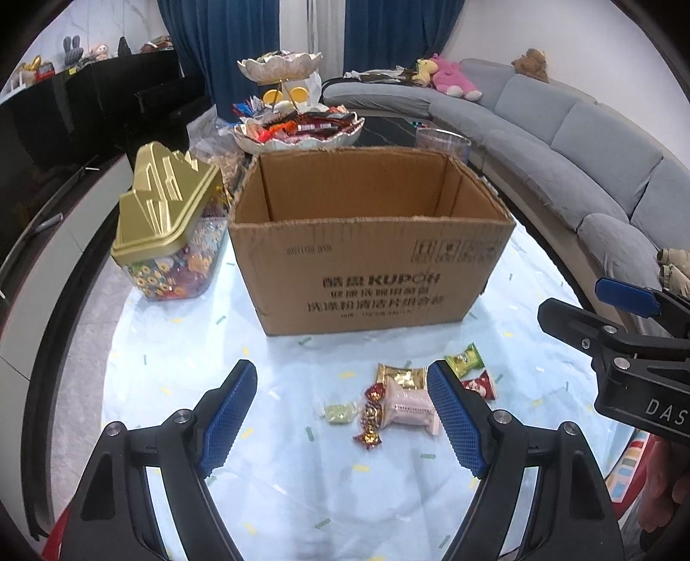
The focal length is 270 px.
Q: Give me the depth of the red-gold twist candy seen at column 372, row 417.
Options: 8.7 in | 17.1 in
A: 8.7 in
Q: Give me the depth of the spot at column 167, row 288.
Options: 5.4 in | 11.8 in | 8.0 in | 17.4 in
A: 11.8 in
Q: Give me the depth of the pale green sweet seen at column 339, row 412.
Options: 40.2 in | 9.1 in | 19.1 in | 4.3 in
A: 9.1 in
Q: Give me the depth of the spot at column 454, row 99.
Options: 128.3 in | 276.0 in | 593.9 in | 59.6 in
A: 59.6 in
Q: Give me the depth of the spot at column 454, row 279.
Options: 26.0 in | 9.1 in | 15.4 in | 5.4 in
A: 9.1 in
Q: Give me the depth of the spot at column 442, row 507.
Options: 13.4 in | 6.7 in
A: 6.7 in
